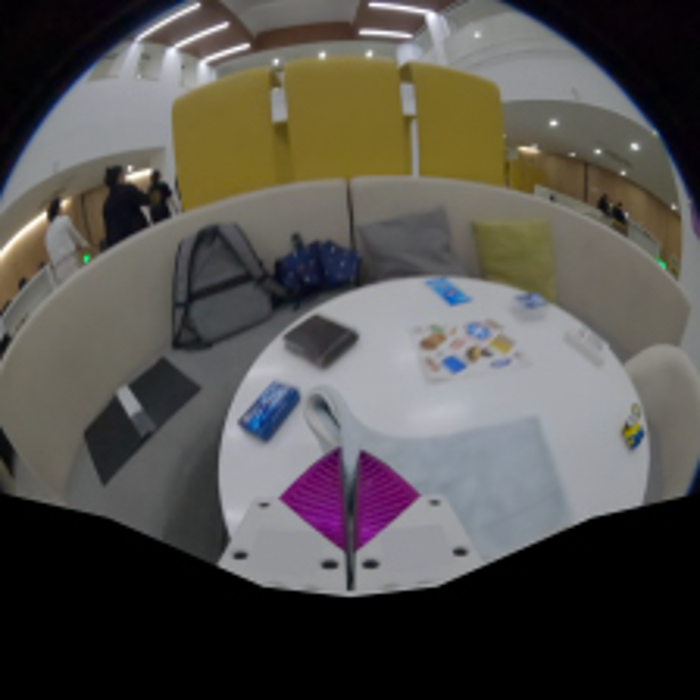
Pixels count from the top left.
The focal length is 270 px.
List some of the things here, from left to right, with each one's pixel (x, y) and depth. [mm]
- gray backpack: [223, 289], 954 mm
- blue tissue pack: [276, 401], 385 mm
- gray cushion: [410, 245], 1077 mm
- blue snack packet: [439, 285], 663 mm
- colorful sticker sheet: [460, 348], 476 mm
- yellow cushion: [520, 254], 999 mm

